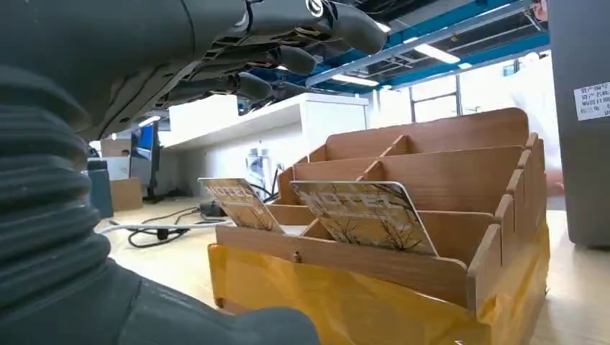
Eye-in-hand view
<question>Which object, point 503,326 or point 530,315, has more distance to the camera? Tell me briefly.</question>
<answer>point 530,315</answer>
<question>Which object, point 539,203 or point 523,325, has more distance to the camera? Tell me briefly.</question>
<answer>point 539,203</answer>
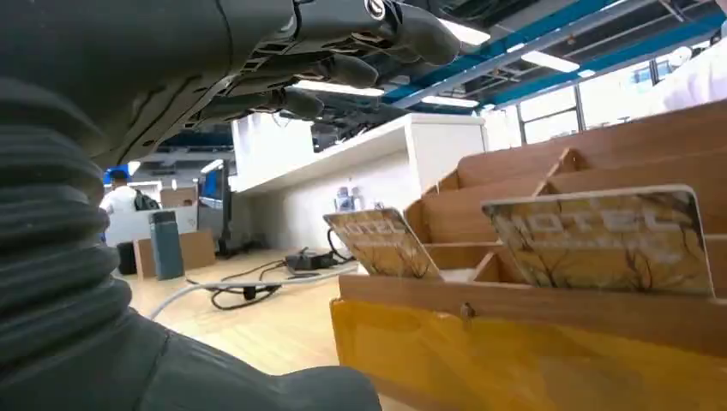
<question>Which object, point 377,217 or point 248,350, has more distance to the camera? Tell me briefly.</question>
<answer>point 248,350</answer>
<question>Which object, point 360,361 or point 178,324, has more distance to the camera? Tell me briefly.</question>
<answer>point 178,324</answer>
